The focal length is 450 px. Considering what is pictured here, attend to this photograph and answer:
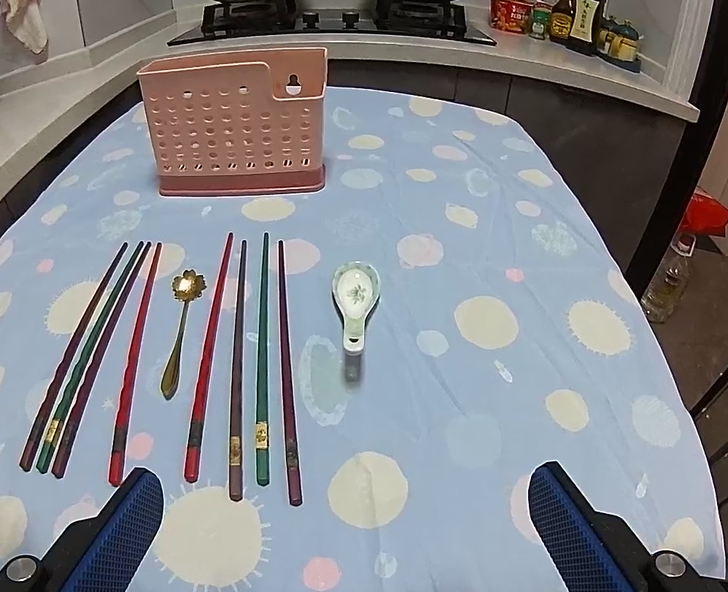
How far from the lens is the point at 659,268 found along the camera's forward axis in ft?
4.27

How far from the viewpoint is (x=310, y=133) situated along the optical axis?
431 millimetres

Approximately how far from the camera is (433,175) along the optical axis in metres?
0.51

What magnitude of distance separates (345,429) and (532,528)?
0.13 m

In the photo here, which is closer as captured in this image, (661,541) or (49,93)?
(661,541)

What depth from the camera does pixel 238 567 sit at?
0.20 meters

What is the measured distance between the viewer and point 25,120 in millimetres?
568

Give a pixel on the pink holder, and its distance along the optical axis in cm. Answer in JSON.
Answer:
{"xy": [236, 130], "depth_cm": 41.5}

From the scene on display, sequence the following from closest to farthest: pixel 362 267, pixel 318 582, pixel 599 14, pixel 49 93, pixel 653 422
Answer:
pixel 318 582 < pixel 653 422 < pixel 362 267 < pixel 49 93 < pixel 599 14

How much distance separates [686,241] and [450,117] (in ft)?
3.66

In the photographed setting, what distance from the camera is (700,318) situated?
1476 mm

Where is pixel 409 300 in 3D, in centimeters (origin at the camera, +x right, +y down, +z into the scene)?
(3.6, 0.3, 35.4)

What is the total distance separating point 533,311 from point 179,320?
0.929 ft

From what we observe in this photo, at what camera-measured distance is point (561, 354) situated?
324 mm

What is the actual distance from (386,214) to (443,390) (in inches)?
8.22

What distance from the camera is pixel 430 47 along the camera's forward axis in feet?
2.71

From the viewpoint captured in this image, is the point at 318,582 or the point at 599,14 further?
the point at 599,14

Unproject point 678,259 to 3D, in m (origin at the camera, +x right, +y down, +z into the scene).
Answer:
(1.069, -0.155, 1.268)
